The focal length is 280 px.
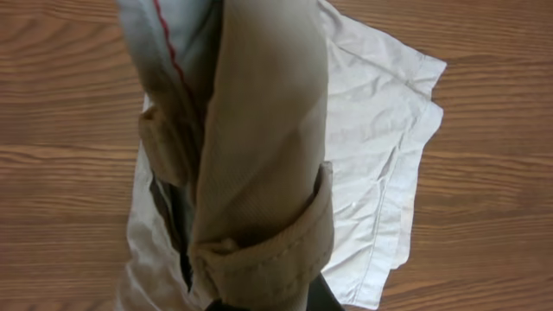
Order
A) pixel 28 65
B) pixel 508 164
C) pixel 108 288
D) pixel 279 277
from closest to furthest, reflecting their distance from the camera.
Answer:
pixel 279 277 → pixel 28 65 → pixel 108 288 → pixel 508 164

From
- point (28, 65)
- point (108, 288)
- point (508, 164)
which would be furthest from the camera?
point (508, 164)

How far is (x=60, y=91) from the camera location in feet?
0.90

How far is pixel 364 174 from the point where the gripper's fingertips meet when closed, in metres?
0.24

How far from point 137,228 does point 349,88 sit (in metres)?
0.27

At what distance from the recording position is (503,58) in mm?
340

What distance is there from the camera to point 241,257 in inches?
2.61

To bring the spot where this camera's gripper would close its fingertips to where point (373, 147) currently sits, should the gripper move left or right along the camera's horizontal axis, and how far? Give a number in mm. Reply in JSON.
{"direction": "right", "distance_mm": 108}

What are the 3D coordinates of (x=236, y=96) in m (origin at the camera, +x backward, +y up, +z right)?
(-0.071, 0.015, -0.010)

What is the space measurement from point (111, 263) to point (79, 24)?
9.56 inches

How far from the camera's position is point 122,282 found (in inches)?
11.55

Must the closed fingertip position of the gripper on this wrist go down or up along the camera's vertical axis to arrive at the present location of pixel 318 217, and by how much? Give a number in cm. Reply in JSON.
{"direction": "up", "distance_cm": 1.7}

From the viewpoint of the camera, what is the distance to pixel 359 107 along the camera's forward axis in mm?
304

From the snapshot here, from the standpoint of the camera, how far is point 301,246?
7.0 centimetres

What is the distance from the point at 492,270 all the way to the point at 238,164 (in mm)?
434

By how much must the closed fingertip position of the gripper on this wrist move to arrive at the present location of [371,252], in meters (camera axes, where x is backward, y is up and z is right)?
(-0.221, -0.075, 0.108)

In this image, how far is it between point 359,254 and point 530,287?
0.26 meters

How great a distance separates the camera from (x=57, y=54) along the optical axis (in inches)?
10.64

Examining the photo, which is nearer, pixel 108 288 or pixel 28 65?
pixel 28 65

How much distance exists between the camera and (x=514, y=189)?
14.06 inches

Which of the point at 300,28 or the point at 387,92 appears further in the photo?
the point at 387,92

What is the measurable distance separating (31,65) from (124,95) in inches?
3.47

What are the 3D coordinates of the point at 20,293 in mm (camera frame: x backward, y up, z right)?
(-282, -138, -260)

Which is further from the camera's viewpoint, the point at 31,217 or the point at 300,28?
the point at 31,217

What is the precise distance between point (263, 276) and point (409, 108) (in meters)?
0.30

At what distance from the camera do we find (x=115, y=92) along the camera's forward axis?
0.920 ft

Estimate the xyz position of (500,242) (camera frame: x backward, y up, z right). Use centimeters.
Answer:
(-36.0, -11.1, 29.0)
